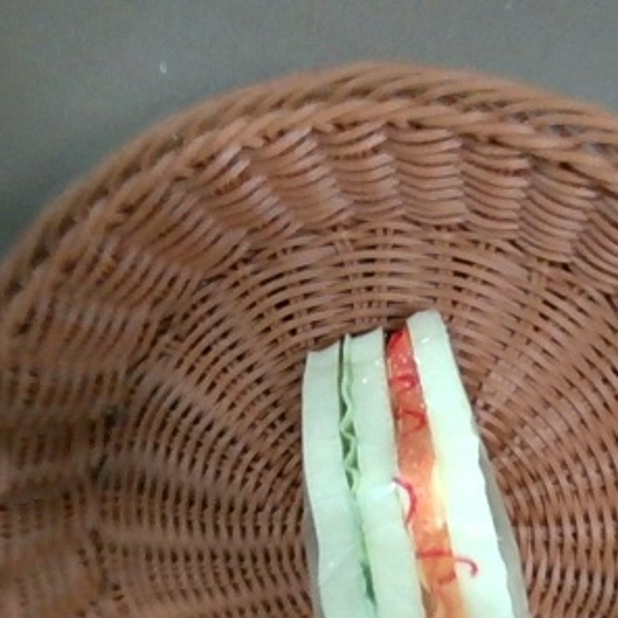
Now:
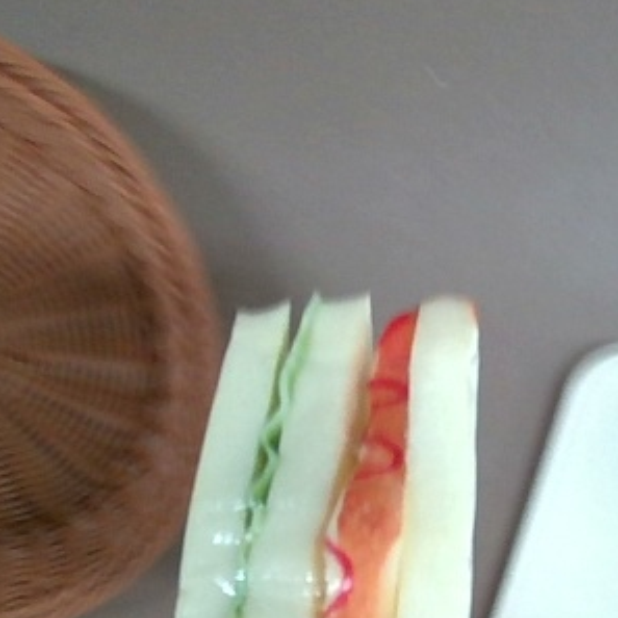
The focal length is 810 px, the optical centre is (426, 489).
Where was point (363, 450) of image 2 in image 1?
moved
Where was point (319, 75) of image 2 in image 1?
out of view
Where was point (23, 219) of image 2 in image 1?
[579, 416]
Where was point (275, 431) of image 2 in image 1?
moved
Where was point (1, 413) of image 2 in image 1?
out of view
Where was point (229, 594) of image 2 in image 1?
moved
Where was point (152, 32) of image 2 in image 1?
out of view
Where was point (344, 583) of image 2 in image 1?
moved
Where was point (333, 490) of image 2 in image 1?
moved
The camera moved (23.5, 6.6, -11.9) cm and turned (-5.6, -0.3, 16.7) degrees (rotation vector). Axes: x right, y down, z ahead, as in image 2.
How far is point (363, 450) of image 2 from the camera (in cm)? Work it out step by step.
Match in image 1: it moved, so can't triangulate
Depth by eye ≈ 13.9 cm
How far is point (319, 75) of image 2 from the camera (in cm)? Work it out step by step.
Match in image 1: out of view, so can't triangulate
Depth by eye ≈ 39.0 cm
